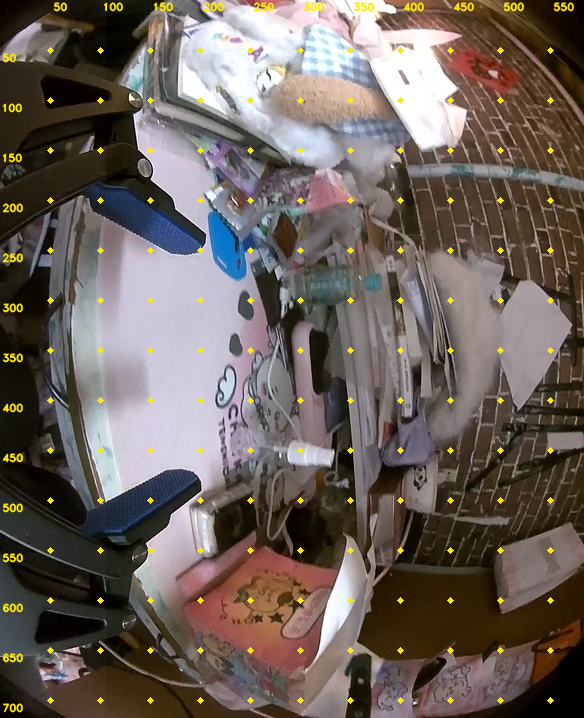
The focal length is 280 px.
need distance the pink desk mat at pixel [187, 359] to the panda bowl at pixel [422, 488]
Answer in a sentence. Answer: A string stretched from the pink desk mat at pixel [187, 359] to the panda bowl at pixel [422, 488] would measure 0.412 m.
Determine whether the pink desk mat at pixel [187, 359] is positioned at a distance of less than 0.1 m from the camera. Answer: No
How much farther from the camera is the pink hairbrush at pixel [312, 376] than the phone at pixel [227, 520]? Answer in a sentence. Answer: Taking the phone at pixel [227, 520] as the reference, the pink hairbrush at pixel [312, 376] is farther away by 0.121 m.
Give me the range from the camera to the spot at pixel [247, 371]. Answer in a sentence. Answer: The distance between the lens and the spot at pixel [247, 371] is 0.280 m.
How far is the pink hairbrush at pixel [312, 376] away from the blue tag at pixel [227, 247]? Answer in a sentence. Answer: The real-world distance between the pink hairbrush at pixel [312, 376] and the blue tag at pixel [227, 247] is approximately 0.186 m.
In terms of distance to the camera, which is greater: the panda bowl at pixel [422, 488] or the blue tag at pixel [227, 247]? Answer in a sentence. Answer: Of the pair the panda bowl at pixel [422, 488] and the blue tag at pixel [227, 247], the one farther out is the panda bowl.
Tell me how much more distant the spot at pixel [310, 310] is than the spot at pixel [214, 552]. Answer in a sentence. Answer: The difference in camera distance, the spot at pixel [310, 310] minus the spot at pixel [214, 552], is 0.169 m.
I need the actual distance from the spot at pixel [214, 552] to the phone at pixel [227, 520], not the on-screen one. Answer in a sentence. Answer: Between the spot at pixel [214, 552] and the phone at pixel [227, 520], the distance is 0.036 m.
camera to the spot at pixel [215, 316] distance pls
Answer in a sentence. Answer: The estimated depth of the spot at pixel [215, 316] from the camera is 0.239 m.
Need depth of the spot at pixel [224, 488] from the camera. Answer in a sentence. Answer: The z-distance from the camera to the spot at pixel [224, 488] is 0.248 m.
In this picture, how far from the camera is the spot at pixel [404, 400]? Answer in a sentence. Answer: From the viewpoint of this photo, the spot at pixel [404, 400] is 0.384 m away.
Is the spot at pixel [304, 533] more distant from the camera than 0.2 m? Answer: Yes
